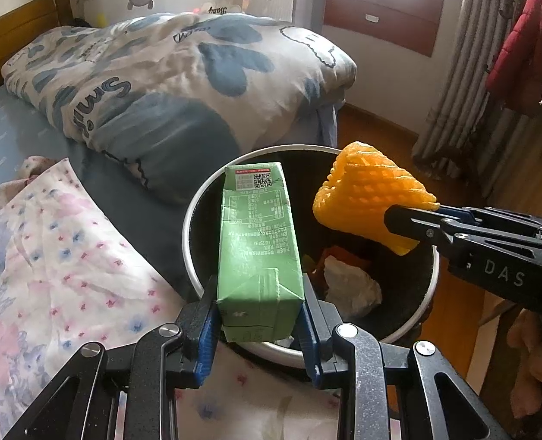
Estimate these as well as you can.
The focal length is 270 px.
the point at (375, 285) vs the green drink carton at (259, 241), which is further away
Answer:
point at (375, 285)
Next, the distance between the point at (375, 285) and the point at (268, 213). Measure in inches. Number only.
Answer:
6.8
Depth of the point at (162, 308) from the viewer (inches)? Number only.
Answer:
6.5
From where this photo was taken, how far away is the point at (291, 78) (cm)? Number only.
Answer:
38.5
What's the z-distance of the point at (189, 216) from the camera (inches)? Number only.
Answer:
7.7
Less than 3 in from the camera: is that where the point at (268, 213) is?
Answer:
No.
